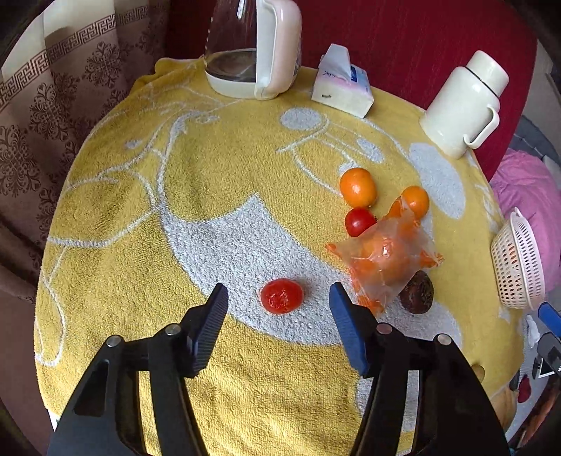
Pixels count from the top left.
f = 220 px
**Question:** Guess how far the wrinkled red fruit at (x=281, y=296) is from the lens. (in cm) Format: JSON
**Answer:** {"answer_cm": 14.2}

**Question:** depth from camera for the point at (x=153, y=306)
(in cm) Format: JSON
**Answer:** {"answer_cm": 14.1}

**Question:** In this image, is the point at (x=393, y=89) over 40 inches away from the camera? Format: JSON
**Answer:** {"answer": false}

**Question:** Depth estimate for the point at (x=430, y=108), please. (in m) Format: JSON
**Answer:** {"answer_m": 0.309}

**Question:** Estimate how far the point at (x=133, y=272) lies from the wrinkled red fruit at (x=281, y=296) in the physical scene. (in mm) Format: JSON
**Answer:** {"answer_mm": 122}

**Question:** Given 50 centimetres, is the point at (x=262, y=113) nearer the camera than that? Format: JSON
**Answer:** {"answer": true}

